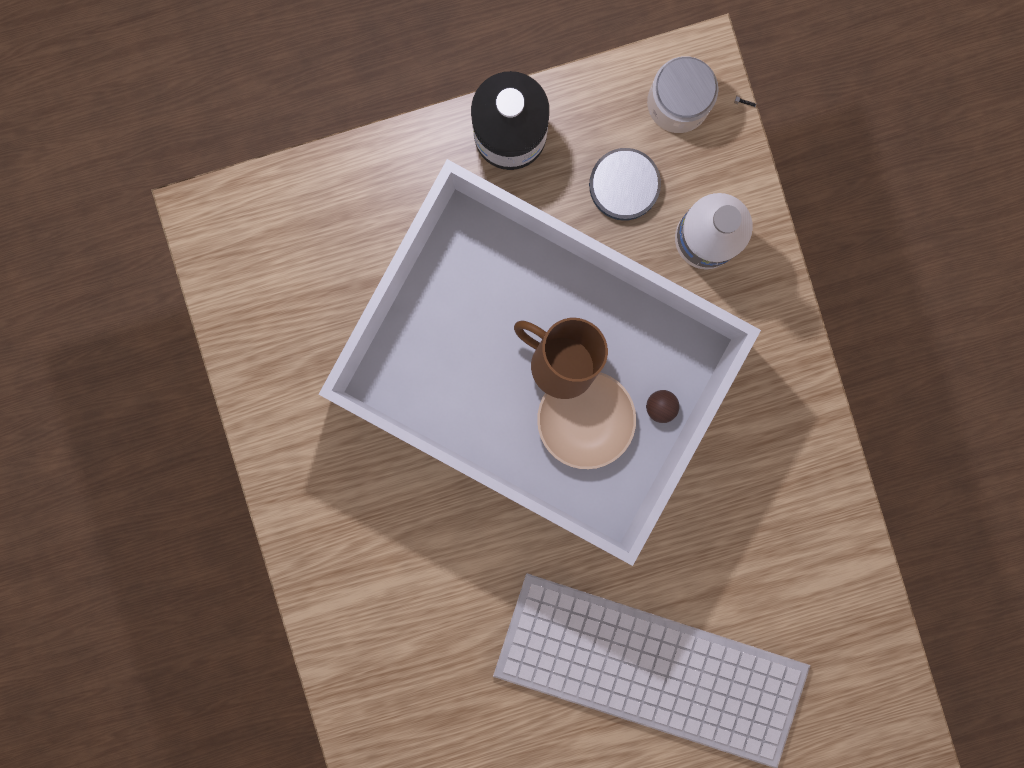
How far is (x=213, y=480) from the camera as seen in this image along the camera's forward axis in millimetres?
3971

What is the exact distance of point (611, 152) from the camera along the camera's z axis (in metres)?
3.014

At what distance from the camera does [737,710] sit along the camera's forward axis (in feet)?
9.918

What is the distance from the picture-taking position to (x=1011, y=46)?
3.979 m

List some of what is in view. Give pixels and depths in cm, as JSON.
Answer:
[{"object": "ball", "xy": [662, 406], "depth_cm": 300.1}, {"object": "bottle", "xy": [510, 120], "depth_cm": 276.4}]

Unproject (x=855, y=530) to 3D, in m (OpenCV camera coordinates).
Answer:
(0.414, 0.176, 3.042)

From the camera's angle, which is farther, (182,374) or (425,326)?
(182,374)

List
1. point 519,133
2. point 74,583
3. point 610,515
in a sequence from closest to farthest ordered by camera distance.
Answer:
point 519,133 < point 610,515 < point 74,583

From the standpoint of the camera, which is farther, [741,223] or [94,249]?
[94,249]

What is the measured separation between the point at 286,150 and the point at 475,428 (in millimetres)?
405

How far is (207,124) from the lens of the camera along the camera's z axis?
3.977m

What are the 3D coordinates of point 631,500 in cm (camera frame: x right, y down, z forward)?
(14.4, 14.0, 304.0)

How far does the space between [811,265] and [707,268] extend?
0.978 m

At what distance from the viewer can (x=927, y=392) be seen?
3.973 metres

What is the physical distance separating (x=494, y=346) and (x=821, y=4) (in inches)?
47.31

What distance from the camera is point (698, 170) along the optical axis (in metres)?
3.047

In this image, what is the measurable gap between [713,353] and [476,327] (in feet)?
0.942

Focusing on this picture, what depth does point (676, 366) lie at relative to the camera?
119.75 inches
